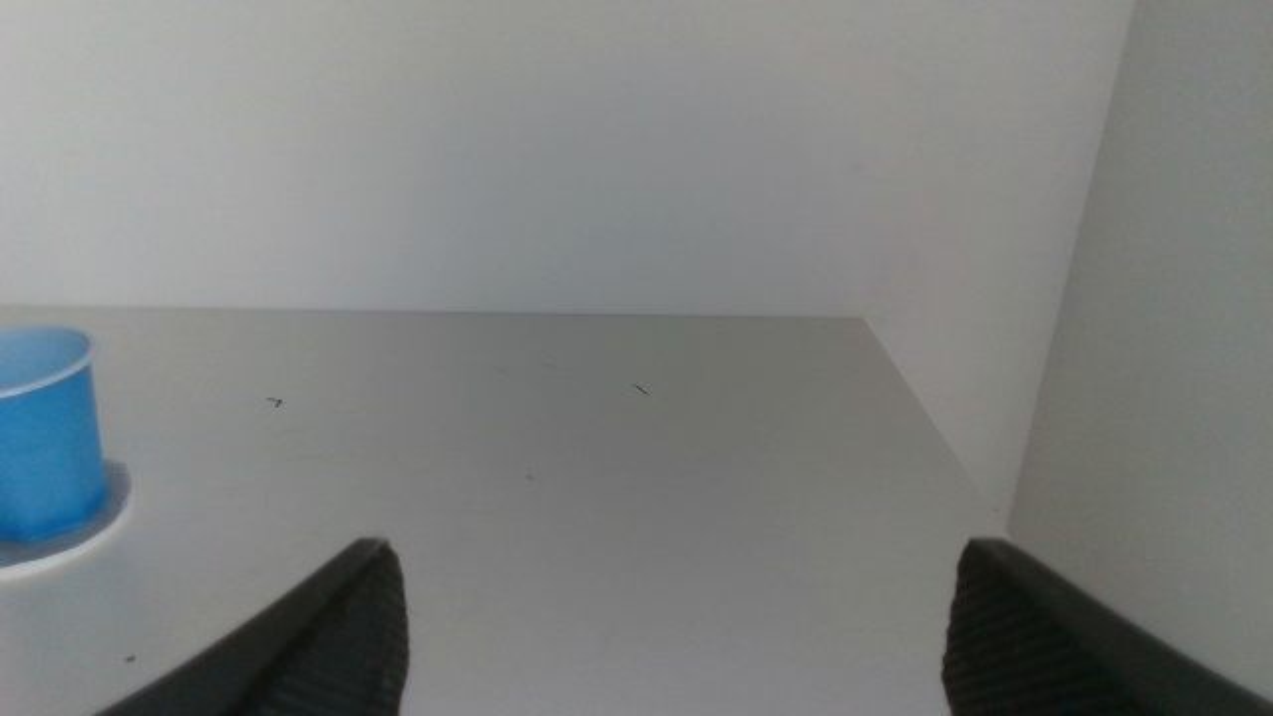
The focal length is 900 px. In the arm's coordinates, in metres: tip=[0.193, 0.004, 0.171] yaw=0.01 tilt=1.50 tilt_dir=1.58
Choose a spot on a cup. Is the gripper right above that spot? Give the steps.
Cup: pixel (42, 430)
Going straight down, the gripper lands: below the image
Offset right in the image ≈ -0.256 m
Offset up in the image ≈ 0.238 m
Image right, in the arm's axes = (cos(yaw), sin(yaw)) = (cos(0.01), sin(0.01)) = (1.000, 0.010)
Image up, in the arm's axes = (-sin(yaw), cos(yaw)) = (-0.010, 1.000)
Move = offset right · image right + offset up · image up = -0.256 · (1.000, 0.010) + 0.238 · (-0.010, 1.000) = (-0.258, 0.235) m
Target = tip + move = (0.193, 0.004) + (-0.258, 0.235) = (-0.065, 0.239) m
Length of the move = √((-0.258)² + 0.235²) = 0.349 m
Lined up (within 0.02 m)? 0.349 ≥ 0.02, so no
